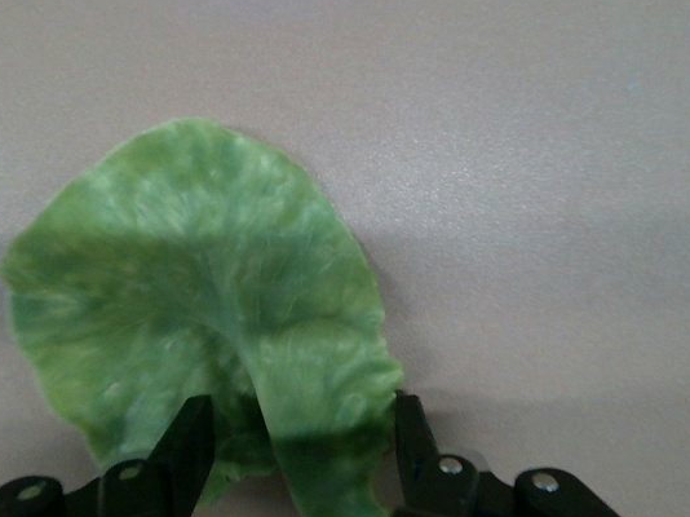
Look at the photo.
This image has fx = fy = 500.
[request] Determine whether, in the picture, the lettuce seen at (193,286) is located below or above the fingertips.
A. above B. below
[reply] A
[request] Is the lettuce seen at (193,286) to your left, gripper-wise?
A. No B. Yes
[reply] B
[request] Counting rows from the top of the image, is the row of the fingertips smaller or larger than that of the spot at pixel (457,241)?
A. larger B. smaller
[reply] A
